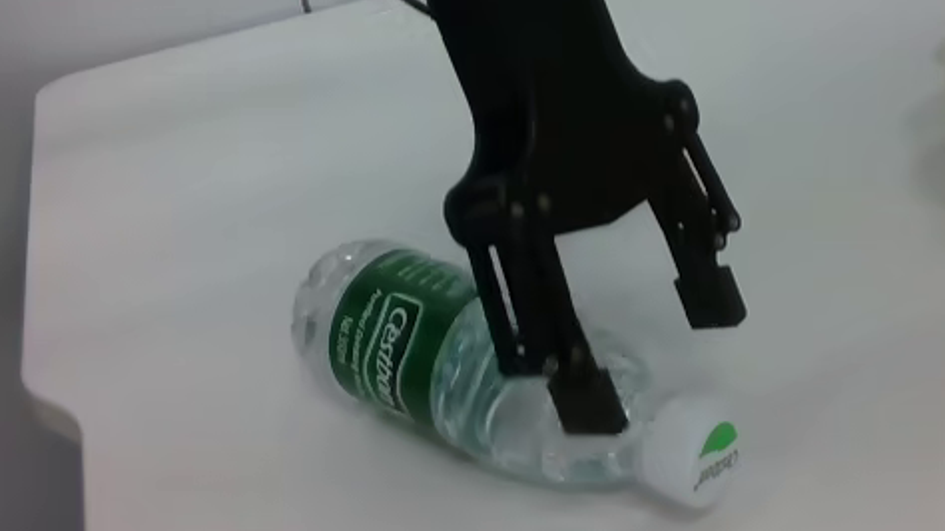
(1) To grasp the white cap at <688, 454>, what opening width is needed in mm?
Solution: 32 mm
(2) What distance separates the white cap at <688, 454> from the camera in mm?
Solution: 378 mm
